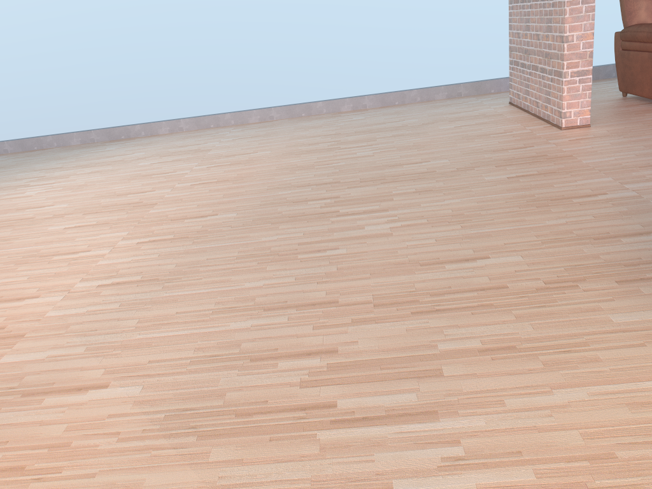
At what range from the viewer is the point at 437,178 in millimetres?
3385

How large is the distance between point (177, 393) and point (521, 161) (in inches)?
104

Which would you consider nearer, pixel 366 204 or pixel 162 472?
pixel 162 472

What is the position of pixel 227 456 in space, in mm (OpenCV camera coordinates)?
(-241, 518, 1381)

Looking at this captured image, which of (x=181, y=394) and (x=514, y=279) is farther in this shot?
(x=514, y=279)

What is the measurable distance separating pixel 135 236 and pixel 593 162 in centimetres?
265

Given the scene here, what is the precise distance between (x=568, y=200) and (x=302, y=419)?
1.90 metres

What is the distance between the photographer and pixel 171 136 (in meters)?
6.22

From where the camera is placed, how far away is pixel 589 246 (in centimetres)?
223

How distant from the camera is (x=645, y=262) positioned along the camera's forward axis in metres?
2.05

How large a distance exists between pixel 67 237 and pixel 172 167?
62.3 inches

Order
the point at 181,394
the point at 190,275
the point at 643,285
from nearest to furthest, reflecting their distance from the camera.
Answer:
the point at 181,394 → the point at 643,285 → the point at 190,275

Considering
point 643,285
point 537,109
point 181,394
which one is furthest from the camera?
point 537,109

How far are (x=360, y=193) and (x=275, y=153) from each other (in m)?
1.57

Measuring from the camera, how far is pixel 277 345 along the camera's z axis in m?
1.83

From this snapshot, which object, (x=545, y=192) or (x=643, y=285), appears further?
(x=545, y=192)

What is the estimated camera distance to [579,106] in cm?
408

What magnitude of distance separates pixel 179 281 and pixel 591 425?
66.6 inches

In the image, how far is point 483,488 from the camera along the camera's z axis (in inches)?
46.9

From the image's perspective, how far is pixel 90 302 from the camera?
234cm

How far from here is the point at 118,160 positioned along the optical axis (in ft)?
17.4

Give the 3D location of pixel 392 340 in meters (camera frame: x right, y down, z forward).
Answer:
(0.21, 0.30, 1.77)

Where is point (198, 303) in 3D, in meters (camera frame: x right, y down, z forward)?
(-0.50, 0.23, 2.20)
